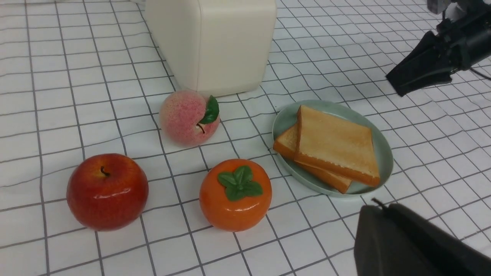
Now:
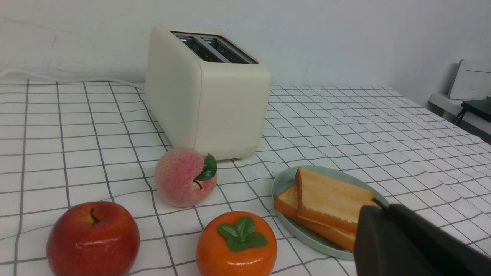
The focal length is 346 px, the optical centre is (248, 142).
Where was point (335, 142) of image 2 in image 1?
[343, 67]
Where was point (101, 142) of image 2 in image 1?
[107, 74]
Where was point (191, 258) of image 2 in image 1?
[196, 197]
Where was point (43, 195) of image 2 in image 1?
[58, 135]
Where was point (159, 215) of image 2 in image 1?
[167, 154]
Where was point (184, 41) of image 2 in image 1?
out of view
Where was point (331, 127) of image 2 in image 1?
[342, 48]
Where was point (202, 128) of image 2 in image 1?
[205, 68]
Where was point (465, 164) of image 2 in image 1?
[475, 90]
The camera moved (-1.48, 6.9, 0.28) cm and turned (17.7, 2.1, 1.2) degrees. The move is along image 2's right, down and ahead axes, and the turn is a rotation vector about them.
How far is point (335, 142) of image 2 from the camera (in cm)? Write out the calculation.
In image 1: (343, 67)
Lens distortion: small
With the camera's turn undone = (343, 67) rotated by (-17.7, -2.1, -1.2) degrees = (327, 174)
Parallax in y = 174 - 142 = 32 px
Pixels from centre = 174 - 142 = 32 px
Depth = (focal length * move down - pixels from centre * move ahead) / parallax = (346 * 6.9 - 32 * 0.28) / 32 = (2387.4 - 8.96) / 32 = 2378.44 / 32 = 74.3 cm
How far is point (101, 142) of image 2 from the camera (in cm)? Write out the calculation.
In image 1: (107, 74)
Lens distortion: small
With the camera's turn undone = (107, 74) rotated by (-17.7, -2.1, -1.2) degrees = (93, 185)
Parallax in y = 185 - 142 = 43 px
Pixels from centre = 185 - 142 = 43 px
Depth = (focal length * move down - pixels from centre * move ahead) / parallax = (346 * 6.9 - 43 * 0.28) / 43 = (2387.4 - 12.04) / 43 = 2375.36 / 43 = 55.2 cm
